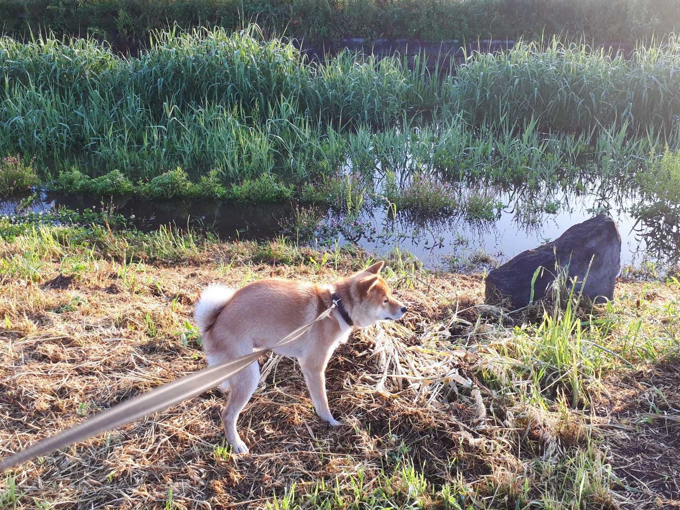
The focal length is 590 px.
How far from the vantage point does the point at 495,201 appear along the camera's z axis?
312 inches

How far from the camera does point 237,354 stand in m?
3.18

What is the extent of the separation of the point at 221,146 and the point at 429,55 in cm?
863

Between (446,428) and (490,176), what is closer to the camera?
(446,428)

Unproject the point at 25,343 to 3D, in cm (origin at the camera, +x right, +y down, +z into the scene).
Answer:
(-200, 56, 388)

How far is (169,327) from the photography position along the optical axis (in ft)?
13.6

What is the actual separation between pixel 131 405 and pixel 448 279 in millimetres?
4335

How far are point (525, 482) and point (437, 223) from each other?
5153mm

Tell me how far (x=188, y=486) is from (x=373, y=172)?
253 inches

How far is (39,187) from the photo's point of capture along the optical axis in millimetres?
8509

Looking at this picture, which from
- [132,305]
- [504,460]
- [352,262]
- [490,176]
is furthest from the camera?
[490,176]

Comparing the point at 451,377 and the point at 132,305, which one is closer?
the point at 451,377

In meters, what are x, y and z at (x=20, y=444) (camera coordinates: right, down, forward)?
(-1.61, 0.96, 3.10)

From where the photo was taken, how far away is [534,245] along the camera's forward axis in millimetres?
6992

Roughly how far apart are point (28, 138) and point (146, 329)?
22.8 ft

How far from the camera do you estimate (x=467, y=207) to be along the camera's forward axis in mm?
7838

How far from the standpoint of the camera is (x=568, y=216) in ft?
25.4

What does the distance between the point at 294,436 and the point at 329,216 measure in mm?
4695

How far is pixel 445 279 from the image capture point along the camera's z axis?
5.82 metres

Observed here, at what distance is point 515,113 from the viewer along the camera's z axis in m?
10.1

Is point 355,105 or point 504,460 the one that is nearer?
point 504,460

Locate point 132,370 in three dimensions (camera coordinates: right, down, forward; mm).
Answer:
(-1253, 698, 3667)

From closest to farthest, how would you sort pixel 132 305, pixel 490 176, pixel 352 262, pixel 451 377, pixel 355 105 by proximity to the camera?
pixel 451 377, pixel 132 305, pixel 352 262, pixel 490 176, pixel 355 105
